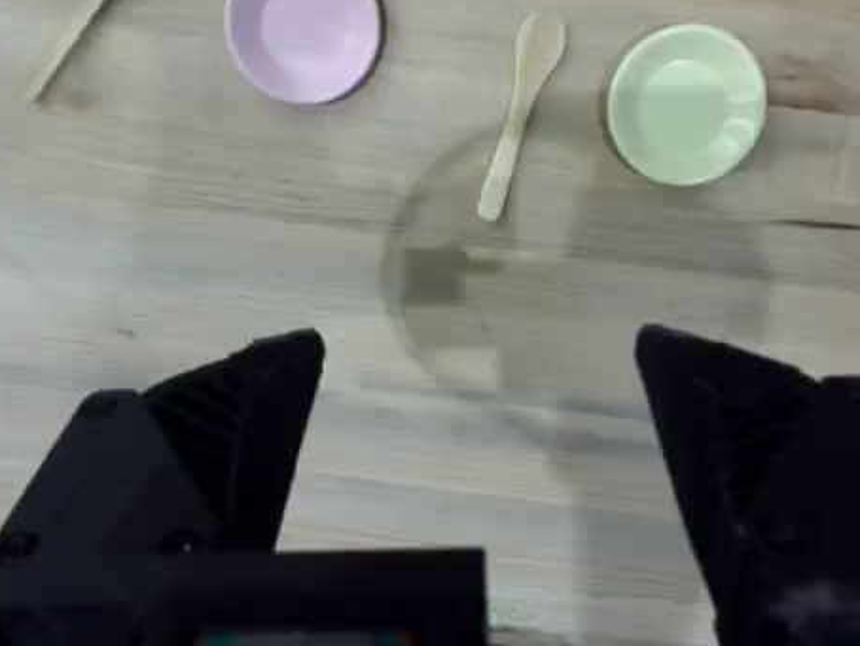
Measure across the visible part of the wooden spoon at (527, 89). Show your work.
Real span ≈ 10.9 cm
Opposite edges: (495, 221), (547, 13)
Apparent span = √((547 - 495)² + (221 - 13)²) = 214 px
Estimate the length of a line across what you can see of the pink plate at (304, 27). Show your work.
Real span ≈ 8.0 cm
Opposite edges: (226, 35), (383, 35)
Apparent span = 383 - 226 = 157 px
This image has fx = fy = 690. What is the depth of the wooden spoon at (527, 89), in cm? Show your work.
Depth = focal length · real span / apparent span = 690 · 10.9 / 214 = 35.1 cm
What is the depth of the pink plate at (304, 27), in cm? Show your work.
Depth = focal length · real span / apparent span = 690 · 8.0 / 157 = 35.2 cm
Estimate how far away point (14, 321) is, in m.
0.395
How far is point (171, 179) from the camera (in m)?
0.376
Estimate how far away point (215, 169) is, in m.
0.375
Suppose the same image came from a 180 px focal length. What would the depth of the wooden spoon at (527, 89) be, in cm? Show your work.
Depth = focal length · real span / apparent span = 180 · 10.9 / 214 = 9.2 cm
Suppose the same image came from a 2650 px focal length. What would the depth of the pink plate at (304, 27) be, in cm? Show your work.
Depth = focal length · real span / apparent span = 2650 · 8.0 / 157 = 135.0 cm
